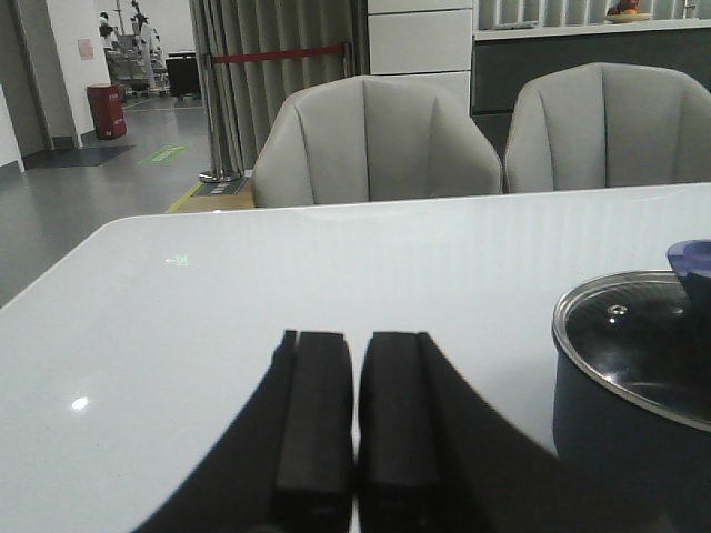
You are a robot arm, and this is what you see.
Which object lies further away from the lens, the point at (573, 267) or the point at (174, 473)?
The point at (573, 267).
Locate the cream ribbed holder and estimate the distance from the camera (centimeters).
No cream ribbed holder in this image.
What's the z-distance of the pot from the camera? (in centimeters) Roughly is fine.
About 26 centimeters.
Tell me: the point at (249, 314) or the point at (120, 244), which is nearer the camera?
The point at (249, 314).
